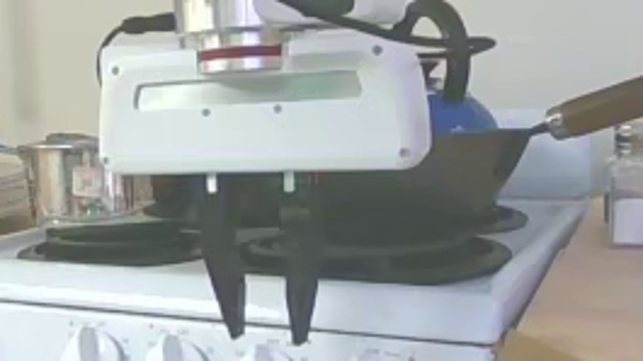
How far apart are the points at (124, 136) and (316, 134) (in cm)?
12.4
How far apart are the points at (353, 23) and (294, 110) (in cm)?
6.0
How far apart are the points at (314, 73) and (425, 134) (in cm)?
6.8
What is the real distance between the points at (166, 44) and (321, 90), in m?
0.108
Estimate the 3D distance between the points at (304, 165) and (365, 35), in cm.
8.0
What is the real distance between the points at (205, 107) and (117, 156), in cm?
6.7
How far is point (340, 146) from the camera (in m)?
0.519
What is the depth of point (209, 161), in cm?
55.7
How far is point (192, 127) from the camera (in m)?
0.560
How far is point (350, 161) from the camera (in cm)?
51.8
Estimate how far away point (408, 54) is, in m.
0.509
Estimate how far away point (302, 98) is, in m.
0.527
